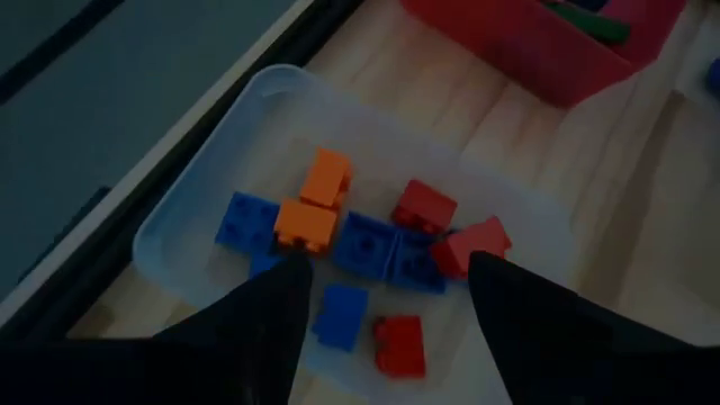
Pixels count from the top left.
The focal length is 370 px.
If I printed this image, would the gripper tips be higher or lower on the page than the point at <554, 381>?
higher
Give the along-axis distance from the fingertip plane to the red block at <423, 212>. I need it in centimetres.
10.0 cm
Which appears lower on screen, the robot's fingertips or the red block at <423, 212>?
the robot's fingertips
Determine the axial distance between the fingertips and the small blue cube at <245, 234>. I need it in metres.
0.092 m
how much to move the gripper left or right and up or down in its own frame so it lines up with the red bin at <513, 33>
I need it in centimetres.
right: 9.3 cm, up: 8.2 cm
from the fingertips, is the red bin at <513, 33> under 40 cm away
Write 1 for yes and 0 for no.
1
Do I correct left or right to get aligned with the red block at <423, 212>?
right
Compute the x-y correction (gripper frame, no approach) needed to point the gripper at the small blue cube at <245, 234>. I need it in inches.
left: 3.0 in, down: 1.2 in
